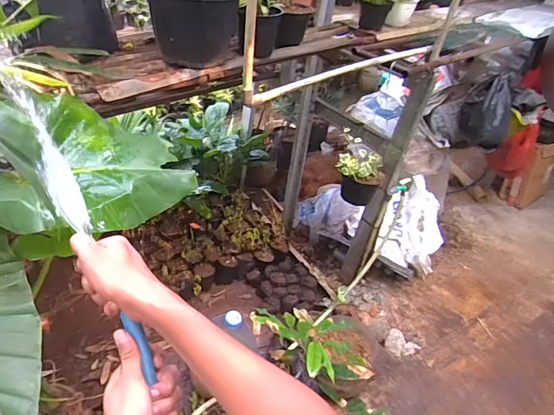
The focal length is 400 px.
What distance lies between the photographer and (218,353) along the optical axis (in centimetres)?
39.2

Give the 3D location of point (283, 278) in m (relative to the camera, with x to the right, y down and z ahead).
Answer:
(0.032, 0.371, 2.120)

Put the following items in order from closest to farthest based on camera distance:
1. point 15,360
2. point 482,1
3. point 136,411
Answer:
1. point 136,411
2. point 15,360
3. point 482,1

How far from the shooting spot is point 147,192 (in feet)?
2.710

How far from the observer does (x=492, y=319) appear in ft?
6.927

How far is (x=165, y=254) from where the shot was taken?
2.019m

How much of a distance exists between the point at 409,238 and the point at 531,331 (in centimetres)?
73.3

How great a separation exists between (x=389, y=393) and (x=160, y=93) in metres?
1.526

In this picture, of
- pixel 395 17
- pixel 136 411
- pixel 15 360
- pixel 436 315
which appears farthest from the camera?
pixel 436 315

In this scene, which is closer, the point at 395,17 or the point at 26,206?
the point at 26,206

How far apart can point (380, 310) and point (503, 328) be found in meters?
0.645

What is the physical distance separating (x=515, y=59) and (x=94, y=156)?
8.330 ft

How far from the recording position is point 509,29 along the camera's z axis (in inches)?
71.86

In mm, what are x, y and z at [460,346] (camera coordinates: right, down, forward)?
(856, 649, 1914)

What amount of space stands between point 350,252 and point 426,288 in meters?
0.466

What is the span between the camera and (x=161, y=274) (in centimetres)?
192.9

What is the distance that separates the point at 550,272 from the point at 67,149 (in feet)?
8.655

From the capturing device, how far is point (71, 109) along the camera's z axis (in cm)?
84.0

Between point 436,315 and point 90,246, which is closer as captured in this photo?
point 90,246

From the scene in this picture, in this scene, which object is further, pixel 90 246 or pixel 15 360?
pixel 15 360

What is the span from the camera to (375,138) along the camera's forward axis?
5.472ft

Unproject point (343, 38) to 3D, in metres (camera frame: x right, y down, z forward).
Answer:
(0.248, -0.631, 1.518)

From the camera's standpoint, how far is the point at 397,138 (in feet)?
5.279
